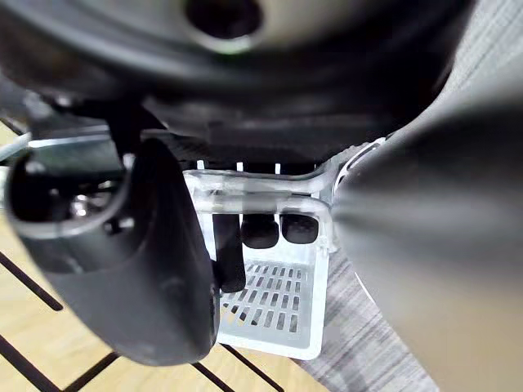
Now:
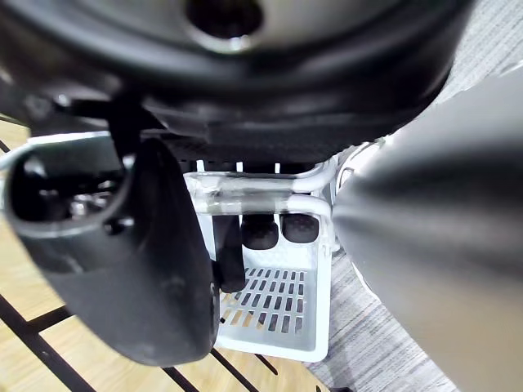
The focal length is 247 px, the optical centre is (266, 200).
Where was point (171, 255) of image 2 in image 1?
on the gripper
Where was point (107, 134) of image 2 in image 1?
moved
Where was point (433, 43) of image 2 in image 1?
on the gripper
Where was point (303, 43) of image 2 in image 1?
on the gripper
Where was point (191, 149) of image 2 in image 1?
on the gripper
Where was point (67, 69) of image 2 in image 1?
on the gripper
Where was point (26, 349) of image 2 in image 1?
out of view
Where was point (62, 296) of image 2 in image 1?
on the gripper
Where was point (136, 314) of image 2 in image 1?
on the gripper
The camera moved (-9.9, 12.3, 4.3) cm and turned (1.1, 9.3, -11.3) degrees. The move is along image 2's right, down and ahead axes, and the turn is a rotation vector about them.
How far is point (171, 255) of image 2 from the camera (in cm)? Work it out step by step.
Same point in image 1: it moves with the camera, so can't triangulate
Depth by eye ≈ 6.7 cm
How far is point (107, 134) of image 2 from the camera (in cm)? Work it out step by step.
Same point in image 1: it moved, so can't triangulate
Depth by eye ≈ 5.2 cm
